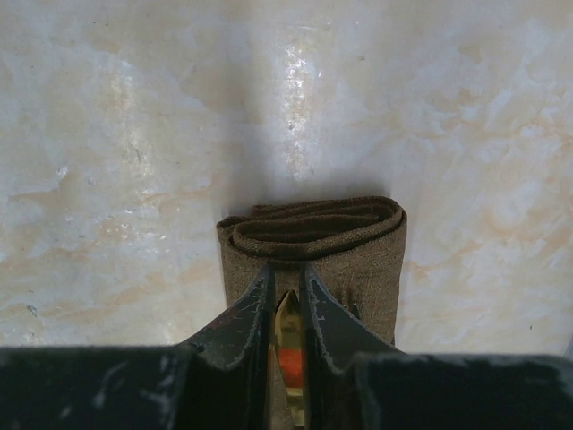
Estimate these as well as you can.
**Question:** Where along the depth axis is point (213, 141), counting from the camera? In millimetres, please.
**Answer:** 158

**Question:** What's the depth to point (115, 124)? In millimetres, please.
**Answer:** 150

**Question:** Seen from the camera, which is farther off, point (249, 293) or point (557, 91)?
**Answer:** point (557, 91)

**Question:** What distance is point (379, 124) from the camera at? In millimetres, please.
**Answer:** 165

